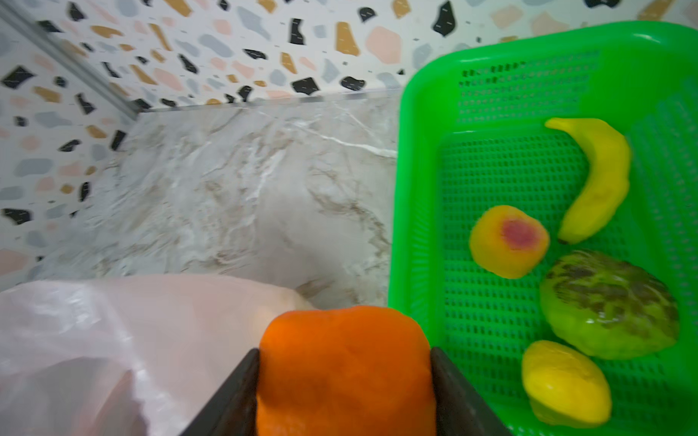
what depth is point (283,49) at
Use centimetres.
44.5 centimetres.
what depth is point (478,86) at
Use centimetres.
30.7 centimetres.
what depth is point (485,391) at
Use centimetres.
24.0 centimetres.
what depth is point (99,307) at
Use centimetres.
17.1 centimetres.
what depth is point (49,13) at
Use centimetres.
47.6 centimetres.
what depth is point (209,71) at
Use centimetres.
52.5 centimetres.
